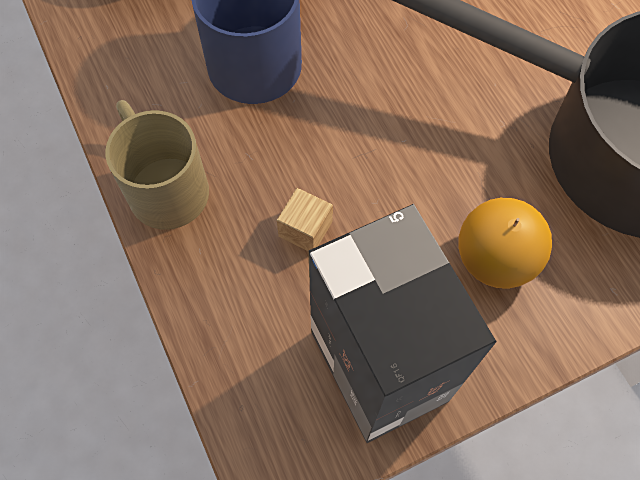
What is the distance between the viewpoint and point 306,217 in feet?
1.948

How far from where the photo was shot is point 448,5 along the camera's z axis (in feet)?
1.899

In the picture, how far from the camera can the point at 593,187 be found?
1.966ft

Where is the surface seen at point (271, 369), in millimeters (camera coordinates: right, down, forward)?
(-38, 102, 577)

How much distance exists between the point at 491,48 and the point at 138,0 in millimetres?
351

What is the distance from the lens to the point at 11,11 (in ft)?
5.946

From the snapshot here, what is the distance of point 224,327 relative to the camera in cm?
59.1

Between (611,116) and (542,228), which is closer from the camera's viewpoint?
(542,228)

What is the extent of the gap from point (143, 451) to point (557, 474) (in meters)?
0.779

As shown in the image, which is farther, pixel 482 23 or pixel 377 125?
pixel 377 125

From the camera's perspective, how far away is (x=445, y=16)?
1.910 ft

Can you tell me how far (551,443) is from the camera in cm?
139.1

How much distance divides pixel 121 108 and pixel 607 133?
427 millimetres

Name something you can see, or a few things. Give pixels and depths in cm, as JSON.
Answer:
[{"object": "box", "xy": [393, 321], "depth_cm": 41.7}, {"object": "cube", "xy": [305, 220], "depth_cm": 59.3}]

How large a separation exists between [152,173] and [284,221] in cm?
13.7

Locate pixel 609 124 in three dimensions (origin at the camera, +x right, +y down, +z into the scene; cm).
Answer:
(26.3, -10.5, 66.5)

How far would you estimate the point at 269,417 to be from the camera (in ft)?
1.845

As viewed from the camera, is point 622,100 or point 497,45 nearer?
point 497,45
